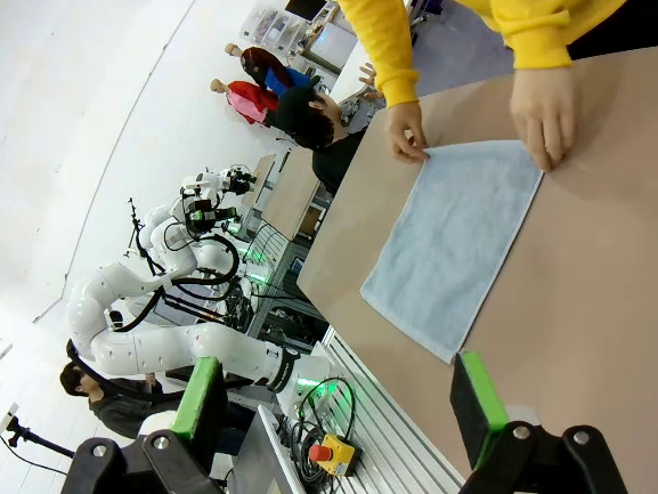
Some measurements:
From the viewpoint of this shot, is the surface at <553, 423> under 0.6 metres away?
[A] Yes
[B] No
[A]
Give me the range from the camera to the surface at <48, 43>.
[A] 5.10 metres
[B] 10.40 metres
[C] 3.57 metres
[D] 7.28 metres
[C]
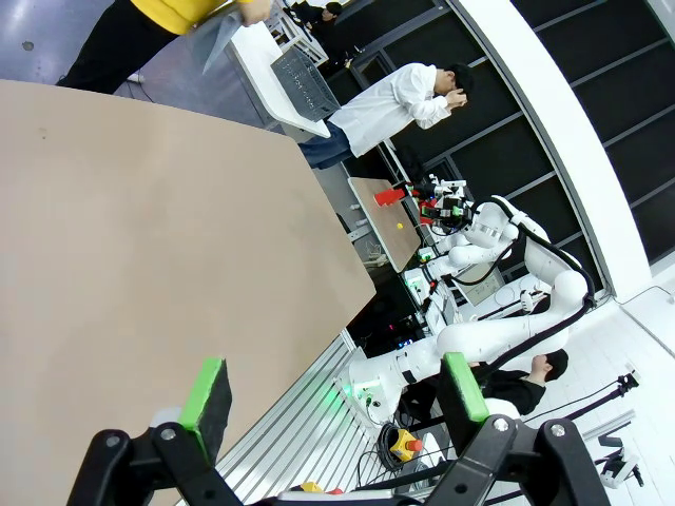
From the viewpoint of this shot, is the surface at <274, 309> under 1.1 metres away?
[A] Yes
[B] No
[A]
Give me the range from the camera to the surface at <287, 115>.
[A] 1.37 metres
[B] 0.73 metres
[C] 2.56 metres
[A]
